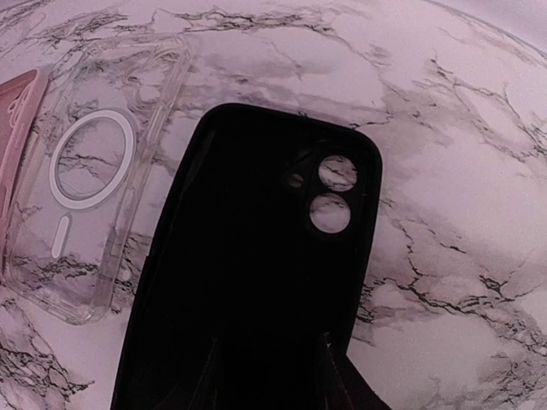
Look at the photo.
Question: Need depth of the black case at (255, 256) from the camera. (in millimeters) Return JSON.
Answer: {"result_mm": 107}

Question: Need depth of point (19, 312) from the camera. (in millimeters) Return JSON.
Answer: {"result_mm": 107}

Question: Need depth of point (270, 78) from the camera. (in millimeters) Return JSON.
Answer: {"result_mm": 138}

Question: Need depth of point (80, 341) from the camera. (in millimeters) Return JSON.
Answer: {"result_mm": 103}

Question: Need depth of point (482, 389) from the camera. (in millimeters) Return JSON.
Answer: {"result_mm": 86}

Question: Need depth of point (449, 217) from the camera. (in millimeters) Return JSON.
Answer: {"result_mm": 111}

